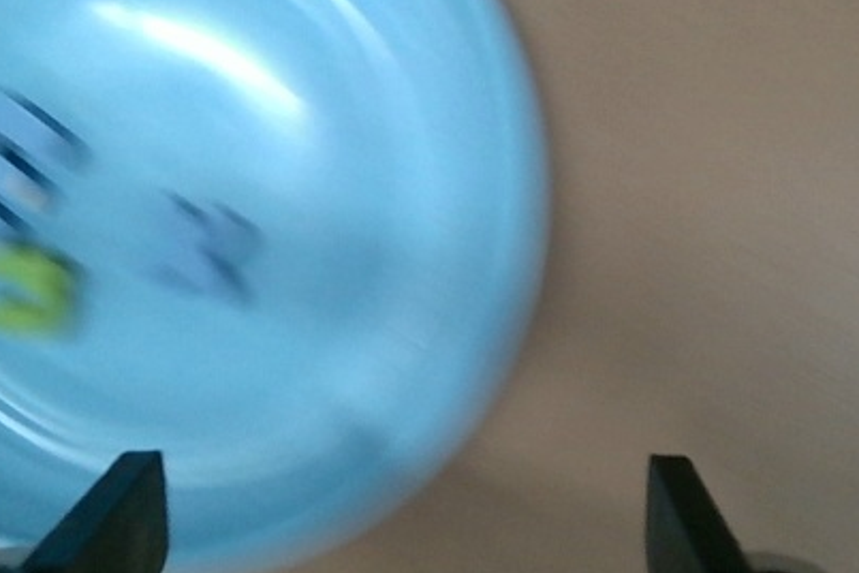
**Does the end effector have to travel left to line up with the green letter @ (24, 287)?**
Yep

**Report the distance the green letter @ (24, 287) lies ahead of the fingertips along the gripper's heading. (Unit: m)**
Around 0.061 metres

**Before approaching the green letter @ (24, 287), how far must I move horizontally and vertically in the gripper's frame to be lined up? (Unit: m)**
Left: 0.107 metres, then up: 0.030 metres

